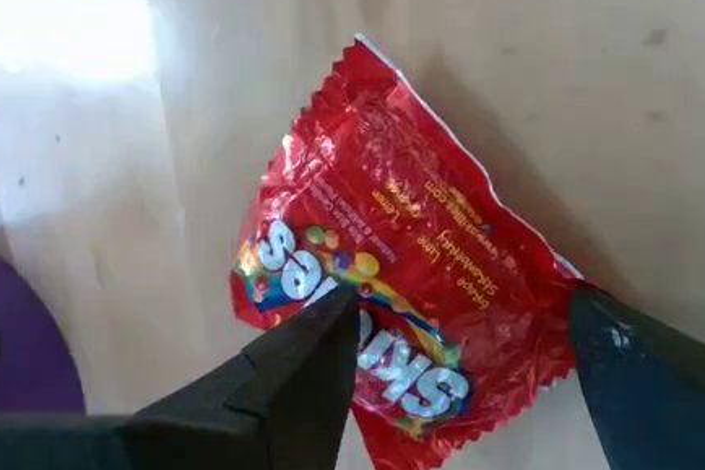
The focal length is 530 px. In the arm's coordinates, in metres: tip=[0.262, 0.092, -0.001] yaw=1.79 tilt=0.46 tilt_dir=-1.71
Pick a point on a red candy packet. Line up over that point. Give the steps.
Red candy packet: pixel (380, 217)
Where the gripper would land: (471, 314)
Gap right in the picture ≈ -0.016 m
Gap up in the picture ≈ 0.021 m
Picture right, in the arm's axes = (cos(yaw), sin(yaw)) = (cos(1.79), sin(1.79)) = (-0.217, 0.976)
Picture up, in the arm's axes = (-sin(yaw), cos(yaw)) = (-0.976, -0.217)
Move = gap right * picture right + gap up * picture up = -0.016 * (-0.217, 0.976) + 0.021 * (-0.976, -0.217) = (-0.017, -0.020) m
New position = tip + move = (0.262, 0.092) + (-0.017, -0.020) = (0.245, 0.072) m
Distance to move = sqrt((-0.017)^2 + (-0.020)^2) = 0.026 m
Lined up before moving (within 0.02 m)? 0.026 >= 0.02, so no
